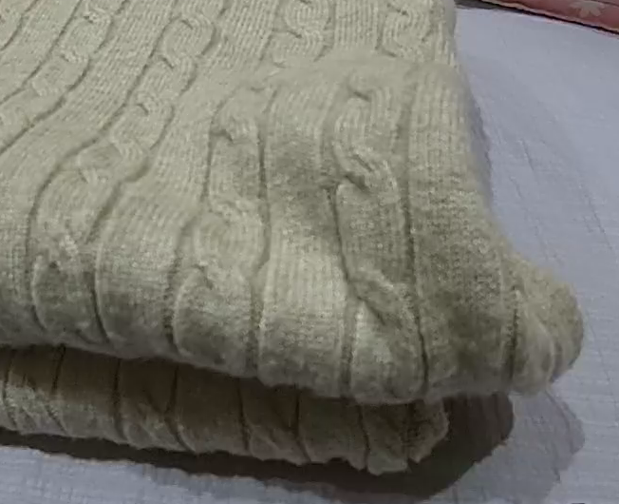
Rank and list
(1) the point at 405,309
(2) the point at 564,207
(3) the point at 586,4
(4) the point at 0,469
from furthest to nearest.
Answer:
(3) the point at 586,4, (2) the point at 564,207, (4) the point at 0,469, (1) the point at 405,309

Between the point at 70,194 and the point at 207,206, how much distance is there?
2.7 cm

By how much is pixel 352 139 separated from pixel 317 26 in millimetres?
56

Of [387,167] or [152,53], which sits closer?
[387,167]

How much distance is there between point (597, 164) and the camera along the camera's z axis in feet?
0.625

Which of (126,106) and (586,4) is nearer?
(126,106)

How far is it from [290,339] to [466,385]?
0.104 feet

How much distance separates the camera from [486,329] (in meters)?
0.092

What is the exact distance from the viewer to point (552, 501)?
0.114 m

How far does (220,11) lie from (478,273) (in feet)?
0.333

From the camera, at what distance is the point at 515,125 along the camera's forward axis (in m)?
0.203

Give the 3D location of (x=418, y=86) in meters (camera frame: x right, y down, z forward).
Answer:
(0.021, -0.033, 0.110)

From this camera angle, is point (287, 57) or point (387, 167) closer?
point (387, 167)

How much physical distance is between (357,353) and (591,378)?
77mm

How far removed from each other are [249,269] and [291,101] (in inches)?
1.40

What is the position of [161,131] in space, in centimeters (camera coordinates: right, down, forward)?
(-3.1, -2.6, 12.1)

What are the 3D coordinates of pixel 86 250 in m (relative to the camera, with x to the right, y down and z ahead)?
(-0.040, -0.001, 0.100)

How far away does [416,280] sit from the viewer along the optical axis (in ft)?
0.311

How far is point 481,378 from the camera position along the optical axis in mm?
95

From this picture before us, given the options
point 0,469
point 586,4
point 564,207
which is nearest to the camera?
point 0,469

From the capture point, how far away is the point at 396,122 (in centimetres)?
10.3

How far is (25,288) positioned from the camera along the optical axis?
10.1 centimetres

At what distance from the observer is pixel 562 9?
269mm
